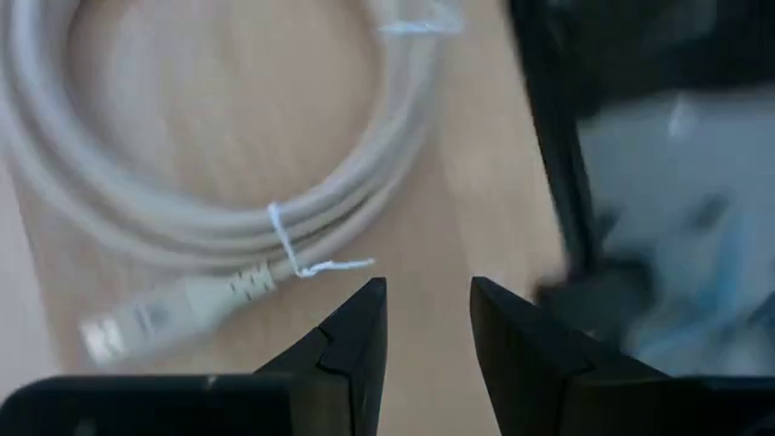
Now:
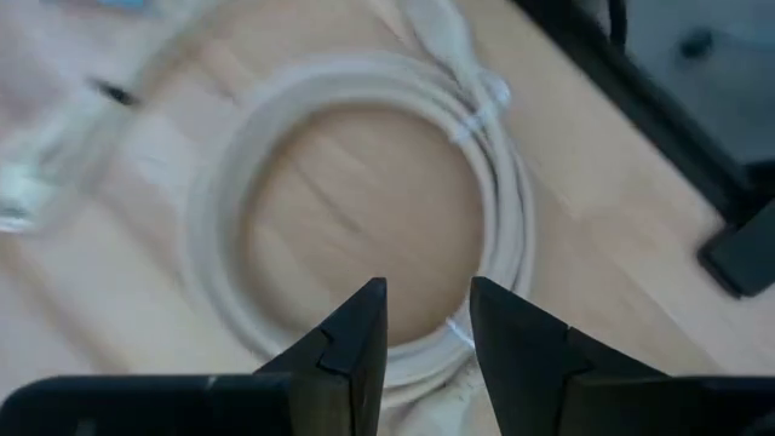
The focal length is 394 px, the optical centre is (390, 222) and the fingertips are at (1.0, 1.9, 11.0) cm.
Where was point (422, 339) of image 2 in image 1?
[233, 213]
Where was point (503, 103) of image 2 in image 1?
[449, 31]
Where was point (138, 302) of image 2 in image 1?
out of view
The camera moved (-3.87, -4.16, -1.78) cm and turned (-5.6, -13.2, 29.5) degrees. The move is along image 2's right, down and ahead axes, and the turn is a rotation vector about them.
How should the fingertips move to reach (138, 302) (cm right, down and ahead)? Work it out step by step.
Same point in image 1: out of view, so can't triangulate
Depth: about 16.3 cm
Right of the camera: about -10.6 cm
Down from the camera: about 3.3 cm
Offset = (right, down, depth) - fingertips = (-10.6, 3.3, 16.3) - (1.0, 1.9, 11.0) = (-11.6, 1.4, 5.3) cm
Would the fingertips close on that exact spot? no
